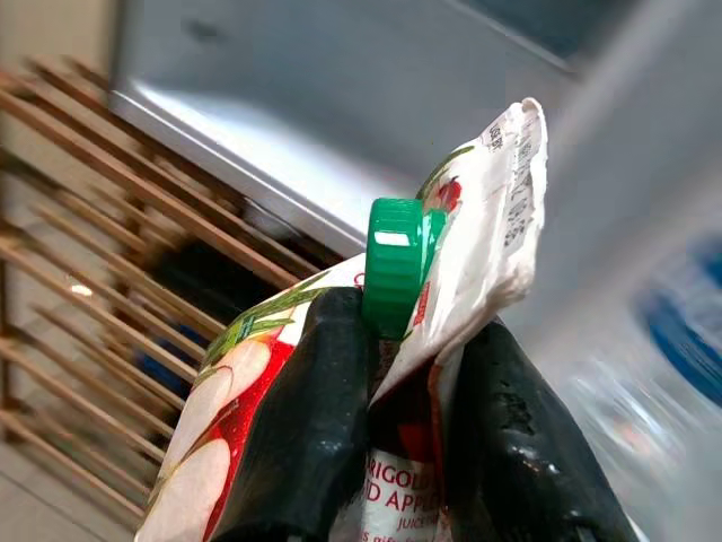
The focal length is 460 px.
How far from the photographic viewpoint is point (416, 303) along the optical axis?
0.074 metres

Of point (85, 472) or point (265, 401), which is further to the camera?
point (85, 472)

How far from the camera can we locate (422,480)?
7.0cm

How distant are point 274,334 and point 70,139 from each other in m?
0.383

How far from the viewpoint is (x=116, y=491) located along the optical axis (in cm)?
73.3

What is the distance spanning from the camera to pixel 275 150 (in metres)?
0.448

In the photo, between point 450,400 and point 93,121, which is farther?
point 93,121

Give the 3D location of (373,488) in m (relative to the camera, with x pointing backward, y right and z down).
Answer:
(-0.068, 0.002, 0.033)

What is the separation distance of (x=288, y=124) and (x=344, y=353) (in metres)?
0.474

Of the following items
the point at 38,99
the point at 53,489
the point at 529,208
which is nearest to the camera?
the point at 529,208

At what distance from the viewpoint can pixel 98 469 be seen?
743 mm

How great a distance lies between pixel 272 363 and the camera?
0.325ft

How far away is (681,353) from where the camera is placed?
145 mm

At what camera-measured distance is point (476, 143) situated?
0.300ft

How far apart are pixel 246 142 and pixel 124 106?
0.117 metres

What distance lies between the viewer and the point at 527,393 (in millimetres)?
62

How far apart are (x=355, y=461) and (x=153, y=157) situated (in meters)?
0.447

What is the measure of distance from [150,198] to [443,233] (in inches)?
14.49

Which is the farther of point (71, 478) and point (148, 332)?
point (71, 478)

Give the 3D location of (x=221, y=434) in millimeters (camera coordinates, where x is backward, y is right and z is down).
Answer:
(-93, -29, 35)

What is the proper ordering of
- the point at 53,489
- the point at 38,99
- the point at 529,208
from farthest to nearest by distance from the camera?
the point at 53,489, the point at 38,99, the point at 529,208

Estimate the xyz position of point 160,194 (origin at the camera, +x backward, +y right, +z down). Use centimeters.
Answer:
(-38.7, -17.2, -6.0)

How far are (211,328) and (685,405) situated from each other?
47.3cm
